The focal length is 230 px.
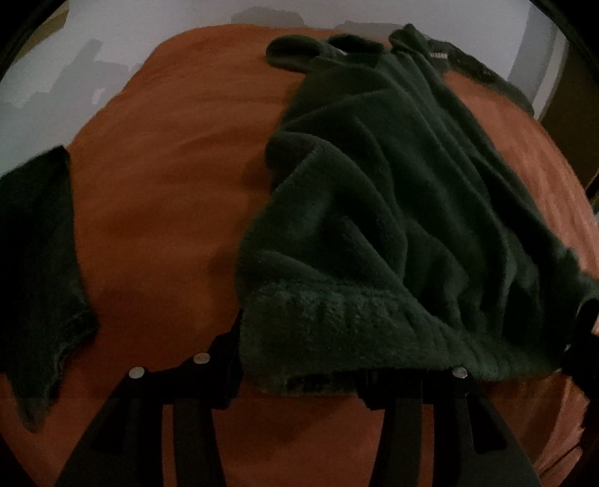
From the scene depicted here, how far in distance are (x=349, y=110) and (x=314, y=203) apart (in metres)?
0.09

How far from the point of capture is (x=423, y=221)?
0.550ft

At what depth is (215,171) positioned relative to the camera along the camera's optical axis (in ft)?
0.76

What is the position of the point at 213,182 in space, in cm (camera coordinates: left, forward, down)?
(9.2, 22.8, -7.2)

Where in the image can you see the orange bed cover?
[169,187]

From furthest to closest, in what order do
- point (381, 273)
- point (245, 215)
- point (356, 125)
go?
point (245, 215) > point (356, 125) > point (381, 273)

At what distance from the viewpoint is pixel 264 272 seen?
0.10 metres

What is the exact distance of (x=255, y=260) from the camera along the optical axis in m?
0.11

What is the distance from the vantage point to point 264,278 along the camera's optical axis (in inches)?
4.13

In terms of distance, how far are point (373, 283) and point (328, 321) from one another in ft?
0.10

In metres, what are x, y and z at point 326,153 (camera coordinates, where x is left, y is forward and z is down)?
(-0.016, 0.126, -0.057)

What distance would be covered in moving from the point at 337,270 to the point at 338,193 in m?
0.04

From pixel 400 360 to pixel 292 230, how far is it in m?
0.08

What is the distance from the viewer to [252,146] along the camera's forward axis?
24.3 cm

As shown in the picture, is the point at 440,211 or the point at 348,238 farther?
the point at 440,211

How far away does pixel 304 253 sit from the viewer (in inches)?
4.46

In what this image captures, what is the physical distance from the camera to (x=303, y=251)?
0.11 metres

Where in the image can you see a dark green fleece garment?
(393, 210)

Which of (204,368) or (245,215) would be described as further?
(245,215)
